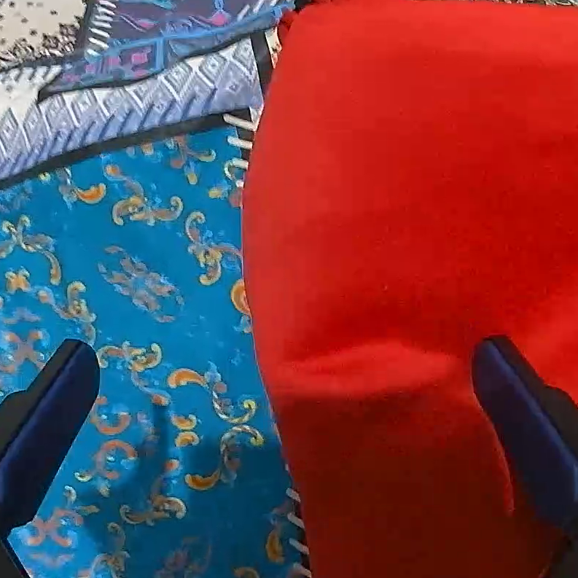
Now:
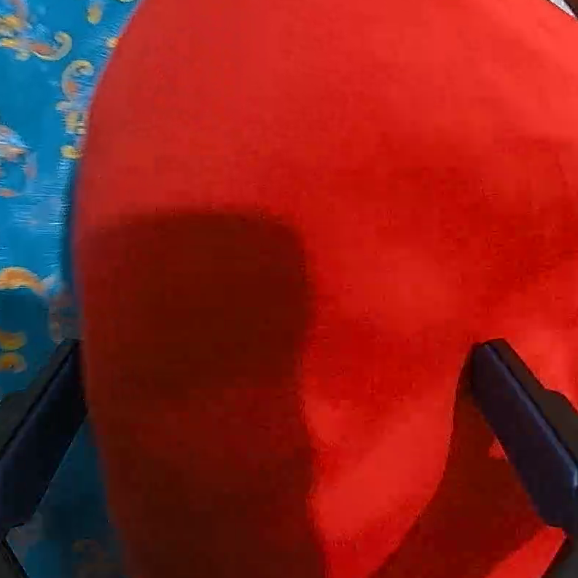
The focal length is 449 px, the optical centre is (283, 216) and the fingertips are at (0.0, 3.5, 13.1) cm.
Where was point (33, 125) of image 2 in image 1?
[174, 267]
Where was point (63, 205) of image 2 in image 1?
[209, 319]
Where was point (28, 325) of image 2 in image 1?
[197, 409]
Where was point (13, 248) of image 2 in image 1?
[178, 356]
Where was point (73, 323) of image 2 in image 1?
[230, 402]
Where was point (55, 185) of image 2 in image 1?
[200, 306]
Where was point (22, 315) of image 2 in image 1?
[192, 402]
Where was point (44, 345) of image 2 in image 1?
[212, 421]
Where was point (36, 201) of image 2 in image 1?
[190, 320]
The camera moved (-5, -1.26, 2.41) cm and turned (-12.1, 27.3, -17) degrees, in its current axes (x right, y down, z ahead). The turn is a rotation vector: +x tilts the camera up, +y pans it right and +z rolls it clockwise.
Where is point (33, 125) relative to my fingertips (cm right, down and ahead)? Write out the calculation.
Same point in image 1: (174, 267)
Lens distortion: too large to triangulate
Depth by eye ≈ 12.1 cm
Right of the camera ≈ -7.7 cm
Down from the camera ≈ -2.8 cm
Offset = (right, down, depth) - fingertips = (-7.7, -2.8, 12.1) - (0.0, 3.5, 13.1) = (-7.7, -6.3, -1.0) cm
Between the fingers? no
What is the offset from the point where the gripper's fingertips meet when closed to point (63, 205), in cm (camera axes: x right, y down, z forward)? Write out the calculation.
Same point in image 1: (209, 319)
Lens distortion: too large to triangulate
Depth by eye ≈ 12.5 cm
Right of the camera ≈ -6.7 cm
Down from the camera ≈ -0.3 cm
Offset = (right, down, depth) - fingertips = (-6.7, -0.3, 12.5) - (0.0, 3.5, 13.1) = (-6.7, -3.8, -0.6) cm
Between the fingers? no
